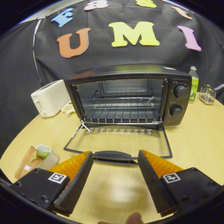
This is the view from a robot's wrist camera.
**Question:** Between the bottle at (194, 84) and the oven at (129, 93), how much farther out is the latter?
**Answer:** 173 mm

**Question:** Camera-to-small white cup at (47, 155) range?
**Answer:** 211 mm

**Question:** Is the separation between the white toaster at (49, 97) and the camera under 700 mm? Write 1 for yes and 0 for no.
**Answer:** 1

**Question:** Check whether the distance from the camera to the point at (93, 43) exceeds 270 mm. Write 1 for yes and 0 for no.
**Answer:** 1

